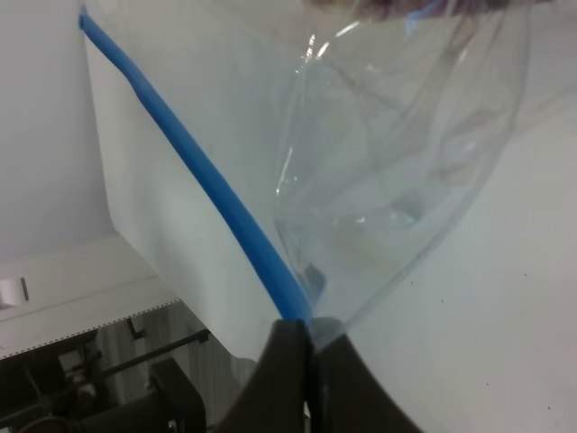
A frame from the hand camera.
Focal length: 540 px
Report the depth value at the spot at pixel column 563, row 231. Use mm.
226 mm
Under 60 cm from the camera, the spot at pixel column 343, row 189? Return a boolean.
True
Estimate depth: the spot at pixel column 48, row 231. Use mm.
848 mm
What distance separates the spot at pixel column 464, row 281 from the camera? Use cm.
27 cm
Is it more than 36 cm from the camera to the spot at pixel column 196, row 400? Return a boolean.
True
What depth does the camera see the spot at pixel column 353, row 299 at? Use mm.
353 mm
